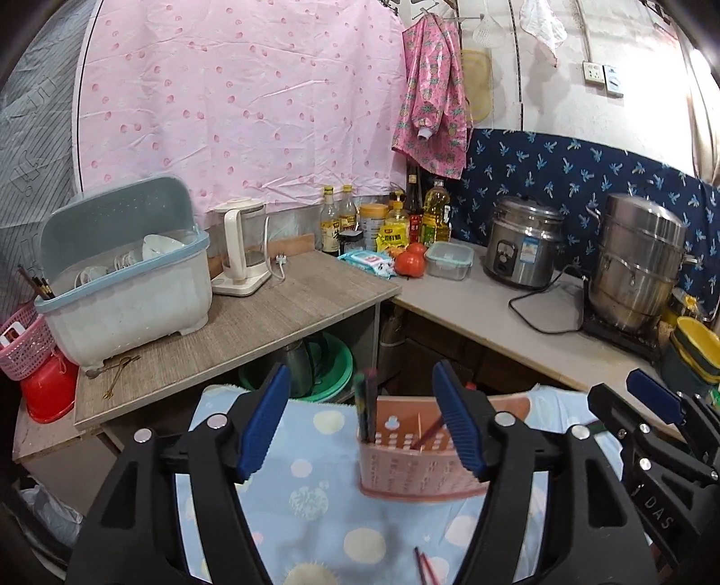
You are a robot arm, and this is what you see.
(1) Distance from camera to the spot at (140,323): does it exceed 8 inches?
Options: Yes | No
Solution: Yes
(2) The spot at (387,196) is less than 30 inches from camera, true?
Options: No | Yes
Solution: No
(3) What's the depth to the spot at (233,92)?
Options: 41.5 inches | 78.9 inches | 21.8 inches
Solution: 21.8 inches
